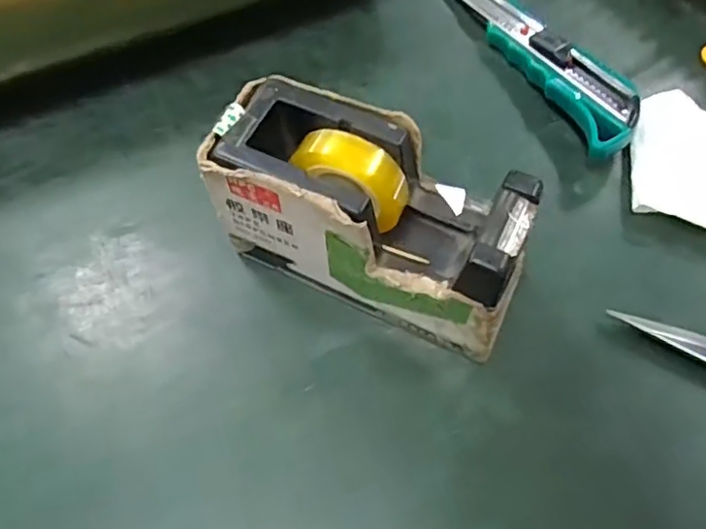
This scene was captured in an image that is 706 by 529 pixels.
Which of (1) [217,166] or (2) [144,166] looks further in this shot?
(2) [144,166]

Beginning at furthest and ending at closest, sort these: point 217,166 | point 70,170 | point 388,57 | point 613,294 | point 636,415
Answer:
point 388,57, point 70,170, point 613,294, point 636,415, point 217,166

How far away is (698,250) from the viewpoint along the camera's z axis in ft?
1.013

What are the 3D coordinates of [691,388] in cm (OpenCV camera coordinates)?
(15.2, 5.6, 27.3)

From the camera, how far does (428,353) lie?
11.29 inches

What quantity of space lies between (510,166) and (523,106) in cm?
4.6

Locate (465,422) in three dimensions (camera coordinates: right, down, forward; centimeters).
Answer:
(5.0, 7.1, 27.3)

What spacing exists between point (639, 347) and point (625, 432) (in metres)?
0.041

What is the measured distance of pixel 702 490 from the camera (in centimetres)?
25.3

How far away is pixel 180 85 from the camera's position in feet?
1.204

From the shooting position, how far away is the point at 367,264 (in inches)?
10.23

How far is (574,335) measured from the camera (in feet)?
0.940

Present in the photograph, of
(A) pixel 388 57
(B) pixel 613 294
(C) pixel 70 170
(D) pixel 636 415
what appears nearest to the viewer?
(D) pixel 636 415

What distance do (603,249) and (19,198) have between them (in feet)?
1.006

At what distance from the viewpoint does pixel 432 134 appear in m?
0.355

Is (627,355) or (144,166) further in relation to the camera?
(144,166)

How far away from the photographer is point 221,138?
0.248 meters

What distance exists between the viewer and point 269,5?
42.2cm

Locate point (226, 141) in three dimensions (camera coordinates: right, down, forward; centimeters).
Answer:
(-5.1, -4.9, 24.8)

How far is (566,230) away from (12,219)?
28.8cm

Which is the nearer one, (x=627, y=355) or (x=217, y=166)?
(x=217, y=166)

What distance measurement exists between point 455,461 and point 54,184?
25.2cm

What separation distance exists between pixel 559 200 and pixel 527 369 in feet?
0.328
